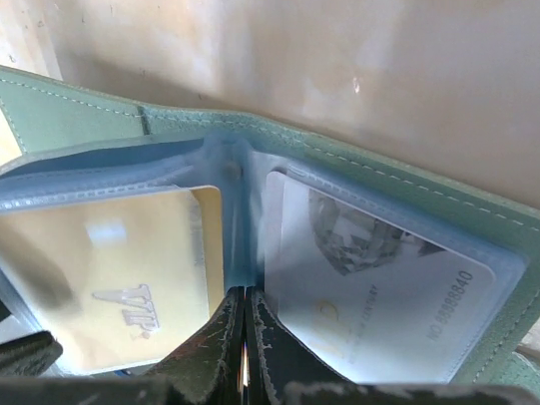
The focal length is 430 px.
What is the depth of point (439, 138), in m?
0.083
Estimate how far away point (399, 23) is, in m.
0.074
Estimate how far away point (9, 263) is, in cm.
10.2
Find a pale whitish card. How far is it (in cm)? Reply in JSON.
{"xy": [376, 294], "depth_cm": 10.4}
